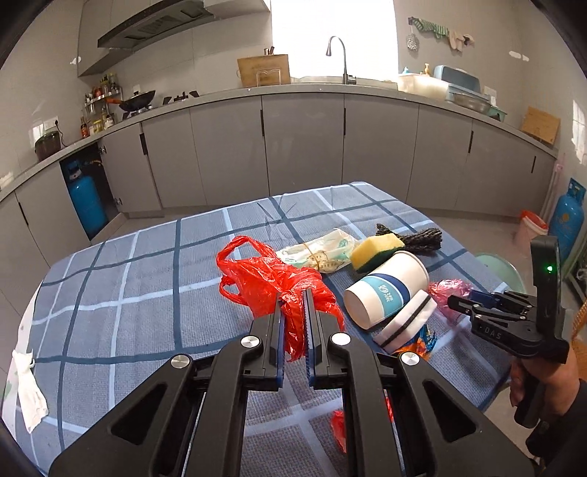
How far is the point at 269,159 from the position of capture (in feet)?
3.966

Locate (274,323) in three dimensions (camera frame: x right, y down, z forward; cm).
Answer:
(-0.7, 3.4, 9.0)

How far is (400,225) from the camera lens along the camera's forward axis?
15.72 inches

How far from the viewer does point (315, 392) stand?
18.0cm

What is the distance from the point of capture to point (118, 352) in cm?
20.3

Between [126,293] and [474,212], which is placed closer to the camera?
[126,293]

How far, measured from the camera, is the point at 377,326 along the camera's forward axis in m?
0.236

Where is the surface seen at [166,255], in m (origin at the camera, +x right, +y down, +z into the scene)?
(-0.219, 0.026, 0.358)

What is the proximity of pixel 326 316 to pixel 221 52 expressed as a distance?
6.359ft

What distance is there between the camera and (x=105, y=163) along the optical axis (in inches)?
48.34

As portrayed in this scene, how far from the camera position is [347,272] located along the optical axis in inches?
12.37

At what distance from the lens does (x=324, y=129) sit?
3.544ft

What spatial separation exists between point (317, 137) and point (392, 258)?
3.397 ft

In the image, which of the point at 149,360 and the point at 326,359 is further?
the point at 149,360

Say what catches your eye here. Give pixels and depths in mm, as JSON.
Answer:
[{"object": "red plastic bag", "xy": [264, 279], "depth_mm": 140}]

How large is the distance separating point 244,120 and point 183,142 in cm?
41.2

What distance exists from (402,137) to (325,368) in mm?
1305

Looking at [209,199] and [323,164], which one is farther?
[209,199]
